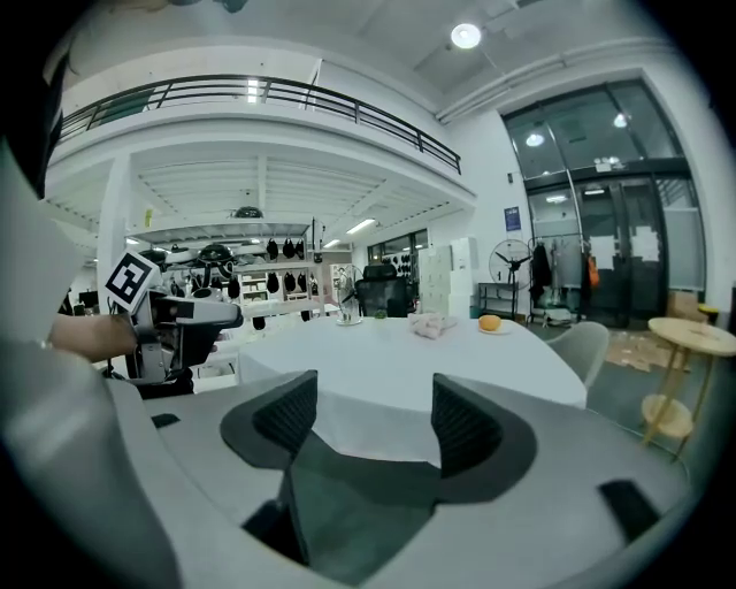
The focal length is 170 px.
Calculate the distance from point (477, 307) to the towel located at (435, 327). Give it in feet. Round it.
10 ft.
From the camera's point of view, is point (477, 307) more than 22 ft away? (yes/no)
No.
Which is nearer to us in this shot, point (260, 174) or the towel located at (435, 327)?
The towel located at (435, 327).
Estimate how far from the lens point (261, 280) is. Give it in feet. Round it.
18 ft.
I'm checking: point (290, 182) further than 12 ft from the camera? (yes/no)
No.
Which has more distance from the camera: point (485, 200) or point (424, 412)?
Point (485, 200).
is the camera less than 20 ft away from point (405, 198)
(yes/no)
Yes.
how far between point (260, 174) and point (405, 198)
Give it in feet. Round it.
9 ft.
